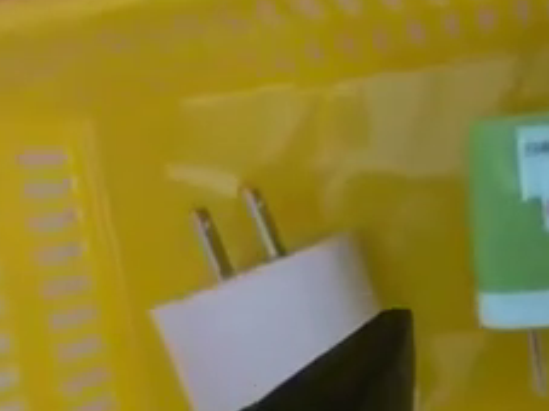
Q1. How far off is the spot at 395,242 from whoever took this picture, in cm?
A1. ~17.5 cm

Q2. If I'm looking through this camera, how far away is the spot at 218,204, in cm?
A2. ~18.8 cm

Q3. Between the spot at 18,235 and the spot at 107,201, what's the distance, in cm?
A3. ~2.6 cm

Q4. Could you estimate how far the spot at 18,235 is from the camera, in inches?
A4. ~6.8 in

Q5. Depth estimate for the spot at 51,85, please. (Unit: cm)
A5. ~16.4 cm

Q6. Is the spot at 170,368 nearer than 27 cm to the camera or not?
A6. yes

